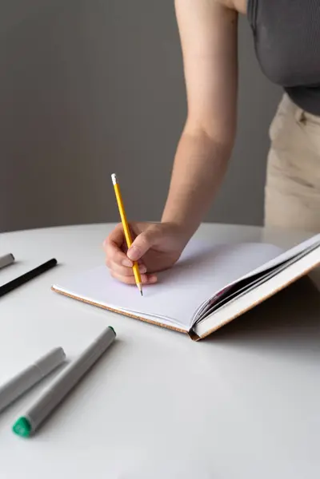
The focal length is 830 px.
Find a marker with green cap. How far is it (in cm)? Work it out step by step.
Pixel: (62, 385)
Endpoints: (18, 434), (114, 330)
Size in pixels = sqrt((114 - 18)^2 + (434 - 330)^2) = 142 px
Actual size: about 13.0 cm
Distance from the camera = focal length * actual size / size in pixels = 830 * 13.0 / 142 = 76.0 cm
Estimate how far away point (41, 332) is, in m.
0.880
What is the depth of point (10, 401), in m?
0.753
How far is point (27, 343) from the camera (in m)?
0.856
